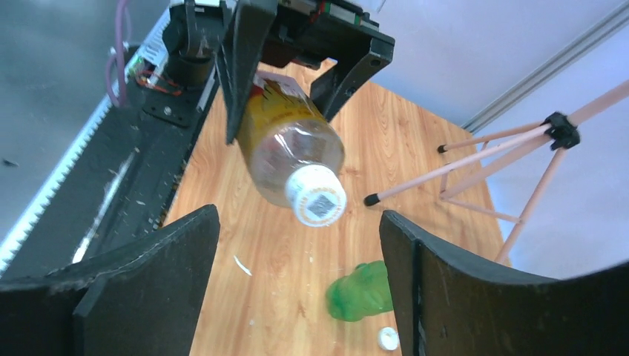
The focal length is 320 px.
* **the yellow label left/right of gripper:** Left
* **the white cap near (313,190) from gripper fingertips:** 23 millimeters
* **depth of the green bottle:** 383 millimeters
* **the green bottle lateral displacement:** Right by 64 millimeters
